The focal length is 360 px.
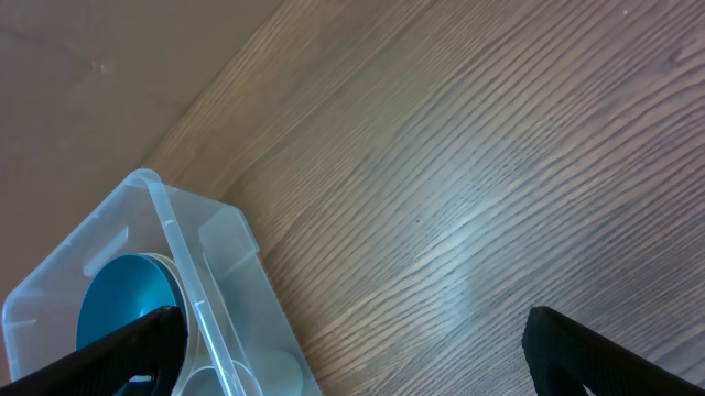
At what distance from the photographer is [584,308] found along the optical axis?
0.291 m

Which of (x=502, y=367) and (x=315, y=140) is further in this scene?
(x=315, y=140)

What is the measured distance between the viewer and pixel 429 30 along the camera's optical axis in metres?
0.383

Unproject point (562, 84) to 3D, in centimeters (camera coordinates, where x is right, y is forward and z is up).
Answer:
(19.3, 32.1, 10.2)

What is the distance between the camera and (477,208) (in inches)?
13.26

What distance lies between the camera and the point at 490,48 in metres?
0.352

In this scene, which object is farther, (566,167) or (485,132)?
(485,132)

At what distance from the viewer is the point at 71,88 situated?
0.416 meters

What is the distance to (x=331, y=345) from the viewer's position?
0.379 m

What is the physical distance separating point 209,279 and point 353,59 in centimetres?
28.6

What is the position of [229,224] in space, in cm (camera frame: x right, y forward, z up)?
(-15.0, 44.7, -3.6)

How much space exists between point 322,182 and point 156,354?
1.096 feet

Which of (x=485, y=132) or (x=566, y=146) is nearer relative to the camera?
(x=566, y=146)

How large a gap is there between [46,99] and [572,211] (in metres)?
0.567

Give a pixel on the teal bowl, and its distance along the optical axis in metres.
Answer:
[121,297], 0.434 metres

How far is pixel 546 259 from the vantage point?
1.007ft

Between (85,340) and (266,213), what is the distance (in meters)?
0.252

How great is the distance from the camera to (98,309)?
42.1 cm
